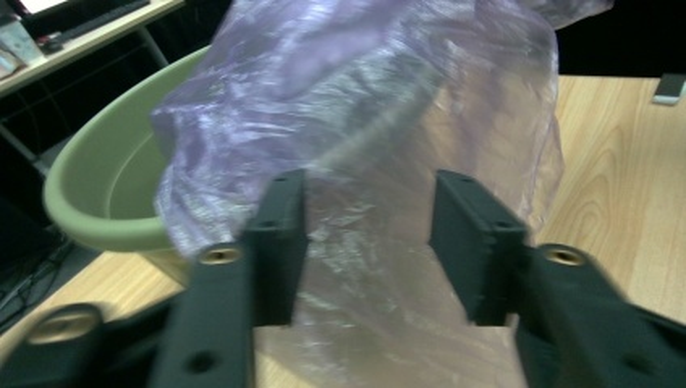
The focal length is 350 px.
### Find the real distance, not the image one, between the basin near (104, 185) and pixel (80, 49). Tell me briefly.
Straight line: 1.423 m.

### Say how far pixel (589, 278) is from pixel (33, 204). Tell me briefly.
~2.082 m

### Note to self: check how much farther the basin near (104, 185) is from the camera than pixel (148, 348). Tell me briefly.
by 0.146 m

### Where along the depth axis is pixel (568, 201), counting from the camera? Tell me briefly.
Pixel (568, 201) sits about 0.316 m away.

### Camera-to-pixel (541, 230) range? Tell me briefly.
The camera is 0.300 m from pixel (541, 230).

